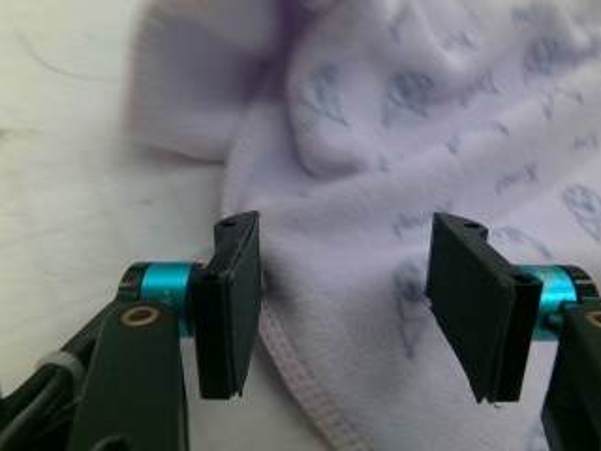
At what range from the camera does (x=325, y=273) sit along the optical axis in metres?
0.098

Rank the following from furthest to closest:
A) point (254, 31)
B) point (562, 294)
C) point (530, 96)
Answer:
1. point (530, 96)
2. point (254, 31)
3. point (562, 294)

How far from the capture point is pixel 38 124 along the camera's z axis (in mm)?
130

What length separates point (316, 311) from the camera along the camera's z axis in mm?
92

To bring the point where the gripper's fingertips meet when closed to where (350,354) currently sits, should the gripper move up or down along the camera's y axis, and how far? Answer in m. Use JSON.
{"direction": "down", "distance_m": 0.022}

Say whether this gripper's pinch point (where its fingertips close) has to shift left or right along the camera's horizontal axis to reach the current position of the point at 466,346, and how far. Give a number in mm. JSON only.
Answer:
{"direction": "right", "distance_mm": 21}

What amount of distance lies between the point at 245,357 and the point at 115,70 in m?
0.126

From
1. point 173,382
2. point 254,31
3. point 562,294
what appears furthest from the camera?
point 254,31

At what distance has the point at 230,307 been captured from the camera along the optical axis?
2.73 inches

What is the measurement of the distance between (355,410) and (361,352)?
0.012 meters

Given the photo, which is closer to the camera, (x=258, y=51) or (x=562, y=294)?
(x=562, y=294)

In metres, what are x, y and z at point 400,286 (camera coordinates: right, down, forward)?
(0.025, 0.015, 0.100)

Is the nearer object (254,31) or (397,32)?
(254,31)

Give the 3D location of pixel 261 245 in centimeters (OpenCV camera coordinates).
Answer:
(-0.9, 0.5, 10.1)

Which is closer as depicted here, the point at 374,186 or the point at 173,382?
the point at 173,382

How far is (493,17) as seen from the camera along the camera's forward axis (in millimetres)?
168

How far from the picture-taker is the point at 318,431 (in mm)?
84

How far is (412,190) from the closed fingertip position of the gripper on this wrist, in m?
0.032

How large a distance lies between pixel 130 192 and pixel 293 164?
1.98 inches

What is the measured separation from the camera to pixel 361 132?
12.7 cm

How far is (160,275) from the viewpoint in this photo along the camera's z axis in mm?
75

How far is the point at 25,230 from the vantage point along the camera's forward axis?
110 mm

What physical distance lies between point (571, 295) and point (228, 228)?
0.067 metres

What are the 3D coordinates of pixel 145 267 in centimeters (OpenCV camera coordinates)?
(-2.9, 0.8, 7.7)

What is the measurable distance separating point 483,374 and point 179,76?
0.096m

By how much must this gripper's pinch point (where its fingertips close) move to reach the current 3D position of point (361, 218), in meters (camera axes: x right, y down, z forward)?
(0.005, -0.008, 0.003)

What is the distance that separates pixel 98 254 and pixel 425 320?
8.7 centimetres
